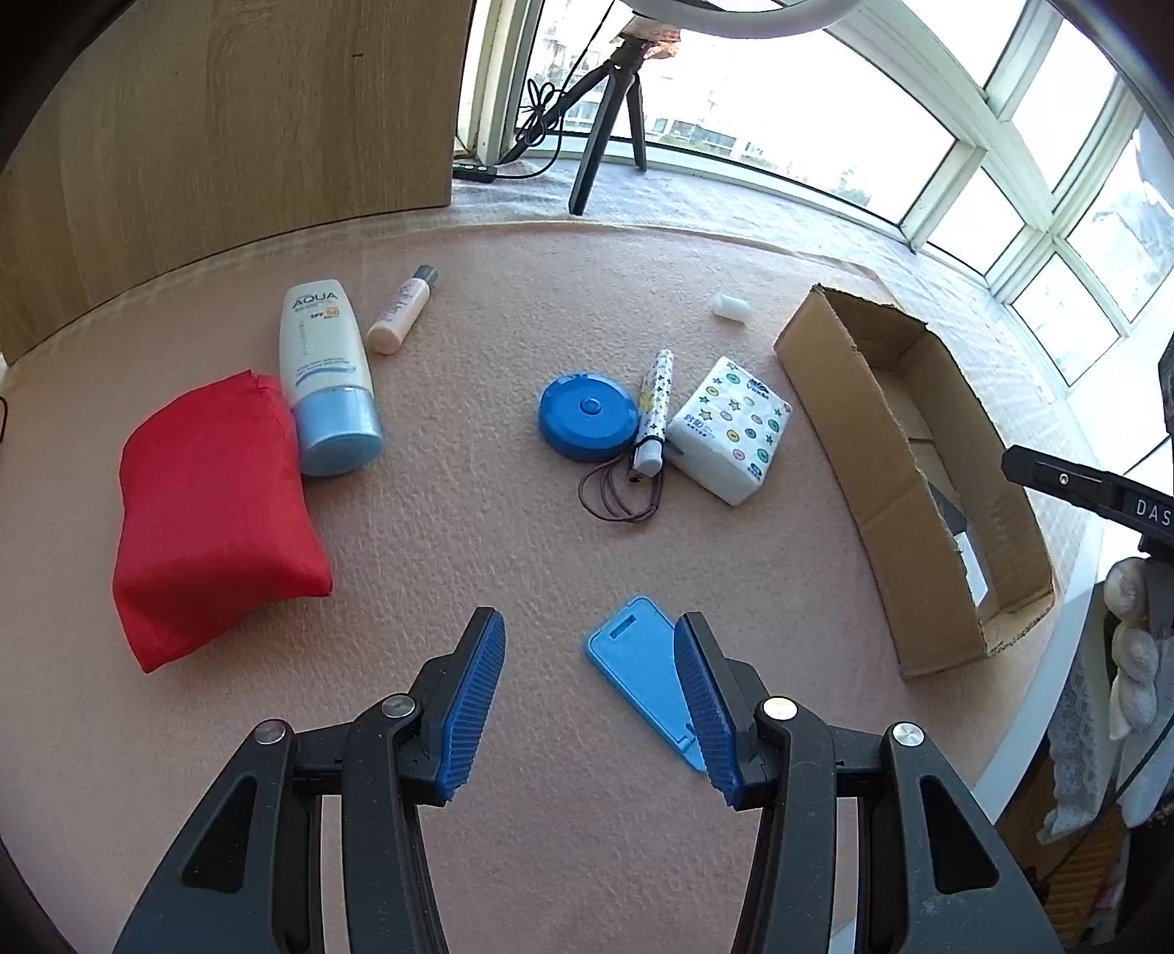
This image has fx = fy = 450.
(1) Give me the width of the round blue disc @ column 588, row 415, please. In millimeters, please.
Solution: around 51 mm
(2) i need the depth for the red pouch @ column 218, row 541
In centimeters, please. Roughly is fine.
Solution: around 12 cm
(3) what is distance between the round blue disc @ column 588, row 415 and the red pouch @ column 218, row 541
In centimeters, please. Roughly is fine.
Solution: around 17 cm
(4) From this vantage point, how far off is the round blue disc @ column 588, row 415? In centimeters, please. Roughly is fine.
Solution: around 22 cm
